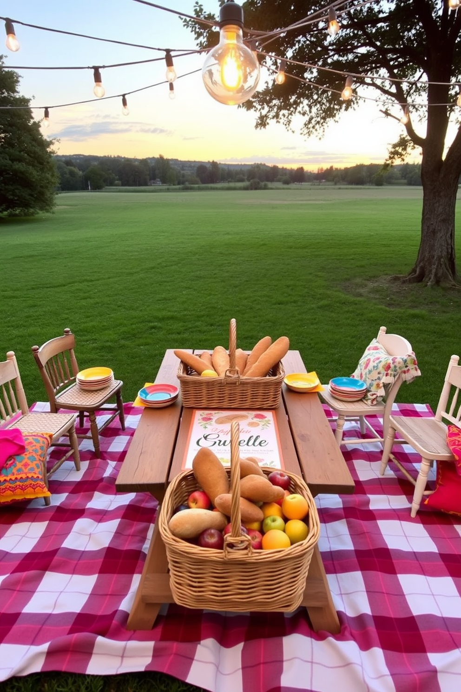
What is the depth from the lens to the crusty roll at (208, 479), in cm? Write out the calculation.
Opposite edges: (198, 451), (228, 493)
Real span parallel to the image plane: about 23.8 cm
Span in the image = sqrt((228 - 198)^2 + (493 - 451)^2) = 52 px
Focal length: about 410 px
Distance from the camera = focal length * real span / span in the image = 410 * 23.8 / 52 = 187.7 cm
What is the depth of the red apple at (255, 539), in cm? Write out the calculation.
Opposite edges: (252, 529), (260, 549)
Real span parallel to the image plane: about 9.0 cm
Span in the image = sqrt((260 - 252)^2 + (549 - 529)^2) = 22 px
Distance from the camera = focal length * real span / span in the image = 410 * 9.0 / 22 = 167.7 cm
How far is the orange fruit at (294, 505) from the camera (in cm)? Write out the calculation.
Opposite edges: (281, 506), (308, 506)
Real span parallel to the image plane: about 12.1 cm
Span in the image = 308 - 281 = 27 px
Distance from the camera = focal length * real span / span in the image = 410 * 12.1 / 27 = 183.7 cm
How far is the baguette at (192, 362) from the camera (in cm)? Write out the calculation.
Opposite edges: (174, 349), (205, 370)
Real span parallel to the image plane: about 26.8 cm
Span in the image = sqrt((205 - 174)^2 + (370 - 349)^2) = 37 px
Distance from the camera = focal length * real span / span in the image = 410 * 26.8 / 37 = 297.0 cm
